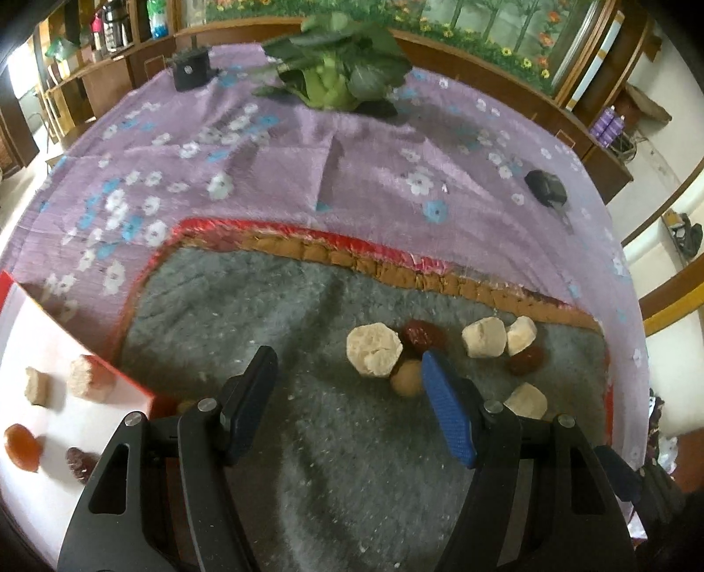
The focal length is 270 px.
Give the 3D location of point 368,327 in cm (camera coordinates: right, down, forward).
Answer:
(1.0, 2.0, 13.6)

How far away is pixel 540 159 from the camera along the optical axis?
315 millimetres

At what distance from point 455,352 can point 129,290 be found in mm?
213

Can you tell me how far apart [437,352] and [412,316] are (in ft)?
0.154

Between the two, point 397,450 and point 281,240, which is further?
point 281,240

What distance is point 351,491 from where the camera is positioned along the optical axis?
0.362ft

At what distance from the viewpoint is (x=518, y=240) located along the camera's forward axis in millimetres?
198

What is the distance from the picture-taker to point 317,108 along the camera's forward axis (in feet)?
0.790

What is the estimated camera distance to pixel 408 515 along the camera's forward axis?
0.107m

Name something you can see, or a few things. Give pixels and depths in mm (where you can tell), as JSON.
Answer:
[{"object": "grey mat", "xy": [264, 317], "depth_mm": 141}, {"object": "black key fob", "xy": [546, 187], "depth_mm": 240}, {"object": "pale chunk", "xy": [374, 350], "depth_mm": 129}, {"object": "leafy green vegetable", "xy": [339, 75], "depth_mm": 205}, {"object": "red date", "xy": [423, 332], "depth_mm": 139}, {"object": "red-rimmed white tray", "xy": [27, 335]}]

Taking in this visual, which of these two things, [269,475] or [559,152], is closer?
[269,475]

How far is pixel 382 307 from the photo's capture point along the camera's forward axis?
15.5cm

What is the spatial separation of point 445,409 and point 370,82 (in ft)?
0.832

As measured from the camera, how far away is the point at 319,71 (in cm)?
20.8

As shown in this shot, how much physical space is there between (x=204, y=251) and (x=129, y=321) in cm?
6.8

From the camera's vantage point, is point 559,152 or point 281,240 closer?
point 281,240

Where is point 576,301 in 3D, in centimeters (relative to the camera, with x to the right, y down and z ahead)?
(22.2, 1.3, 19.6)

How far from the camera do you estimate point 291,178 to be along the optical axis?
0.645ft
